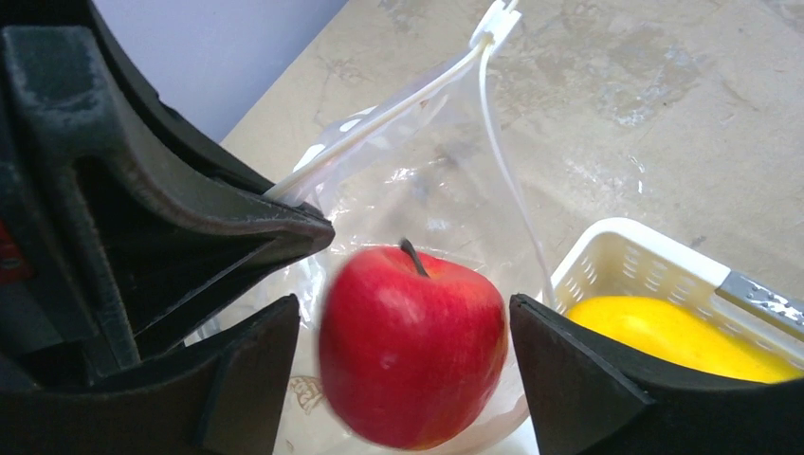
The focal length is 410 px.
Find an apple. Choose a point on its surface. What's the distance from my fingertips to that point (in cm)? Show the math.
Where the fingertips would meet: at (404, 306), depth: about 14.8 cm
Apple: at (414, 324), depth: about 13.6 cm
Ahead = object depth - fingertip depth = 13.6 - 14.8 = -1.2 cm
Right of the fingertips: about 0.4 cm
Down from the fingertips: about 0.4 cm
Straight-line distance = sqrt(ahead^2 + right^2 + down^2) = sqrt((-1.2)^2 + 0.4^2 + 0.4^2) = 1.3 cm
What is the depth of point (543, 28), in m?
0.378
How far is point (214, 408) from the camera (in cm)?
8.3
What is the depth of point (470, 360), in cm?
13.9
